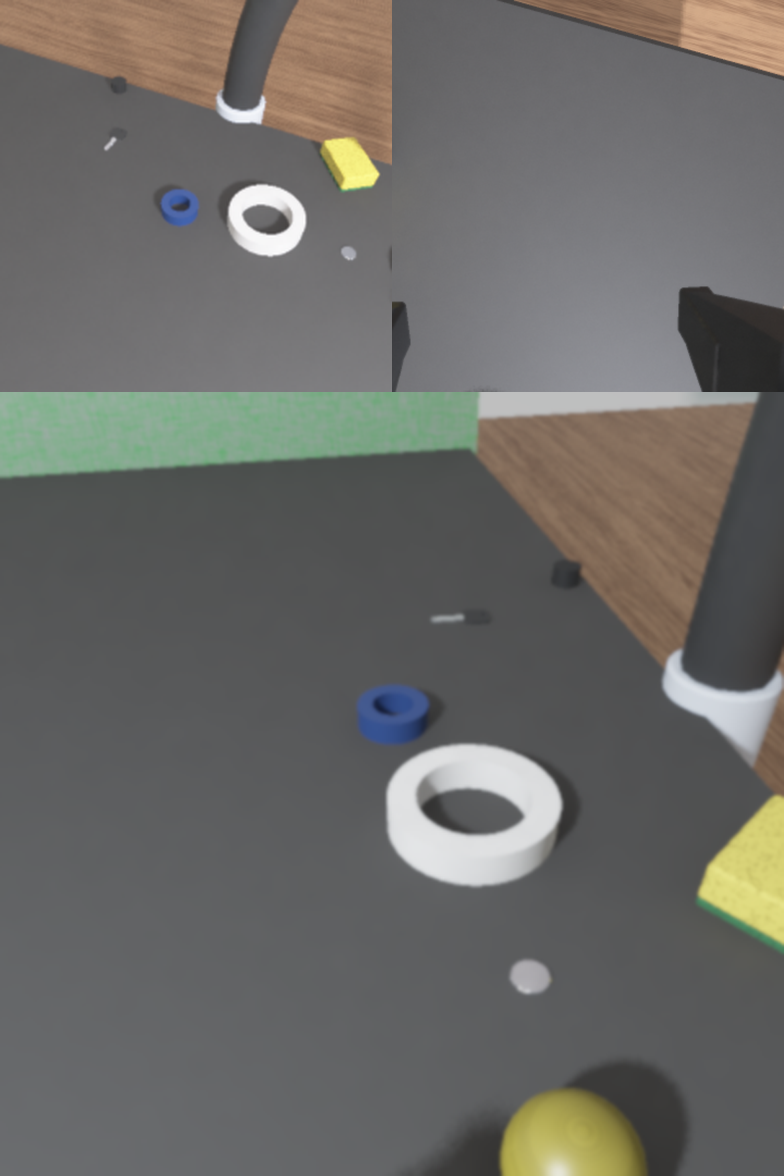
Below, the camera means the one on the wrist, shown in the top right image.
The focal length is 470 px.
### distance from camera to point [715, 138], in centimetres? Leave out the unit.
20

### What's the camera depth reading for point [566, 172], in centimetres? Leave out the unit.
19

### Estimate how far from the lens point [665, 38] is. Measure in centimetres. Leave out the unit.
101

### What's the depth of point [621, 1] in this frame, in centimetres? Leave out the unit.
98

